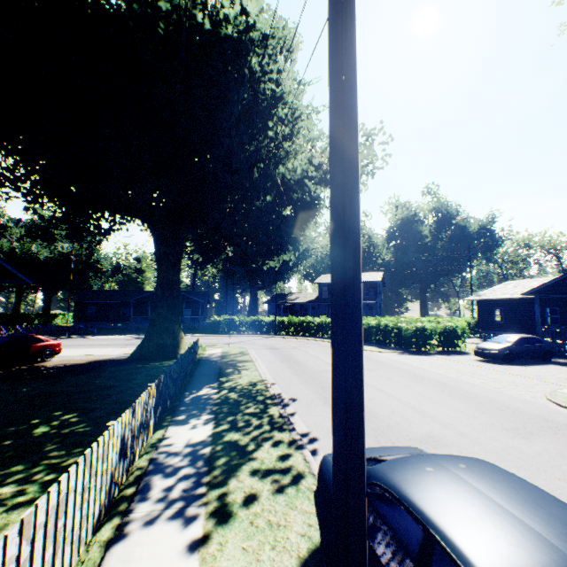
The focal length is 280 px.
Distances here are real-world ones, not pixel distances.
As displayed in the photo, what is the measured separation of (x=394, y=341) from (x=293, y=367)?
12.3m

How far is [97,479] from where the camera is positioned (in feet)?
13.1

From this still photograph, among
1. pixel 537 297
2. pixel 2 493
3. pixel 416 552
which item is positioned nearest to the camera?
pixel 416 552

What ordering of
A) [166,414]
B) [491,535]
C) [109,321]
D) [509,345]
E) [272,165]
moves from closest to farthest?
[491,535] < [166,414] < [272,165] < [509,345] < [109,321]

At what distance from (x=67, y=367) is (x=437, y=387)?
1849cm

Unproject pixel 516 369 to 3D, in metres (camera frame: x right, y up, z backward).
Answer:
(12.61, -4.68, -15.37)

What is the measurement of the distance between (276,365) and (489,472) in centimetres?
1410

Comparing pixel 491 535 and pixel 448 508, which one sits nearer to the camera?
pixel 491 535

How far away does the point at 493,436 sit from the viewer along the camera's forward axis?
7.17m

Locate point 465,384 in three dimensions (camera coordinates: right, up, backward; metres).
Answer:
(7.81, -4.31, -12.16)

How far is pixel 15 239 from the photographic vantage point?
4800 centimetres

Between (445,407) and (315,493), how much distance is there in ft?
24.2

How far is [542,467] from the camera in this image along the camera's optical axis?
5750 millimetres

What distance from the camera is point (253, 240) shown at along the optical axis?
2131 centimetres

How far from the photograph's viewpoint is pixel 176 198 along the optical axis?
575 inches

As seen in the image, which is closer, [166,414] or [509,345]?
[166,414]

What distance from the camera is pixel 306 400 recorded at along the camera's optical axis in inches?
396

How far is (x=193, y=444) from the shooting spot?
647 cm

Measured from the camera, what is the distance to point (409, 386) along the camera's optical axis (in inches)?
464

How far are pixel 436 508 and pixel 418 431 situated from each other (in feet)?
20.2

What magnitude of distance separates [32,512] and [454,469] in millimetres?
3987

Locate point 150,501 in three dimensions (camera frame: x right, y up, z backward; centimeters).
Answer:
(-213, -348, -452)

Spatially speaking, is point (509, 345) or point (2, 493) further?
point (509, 345)
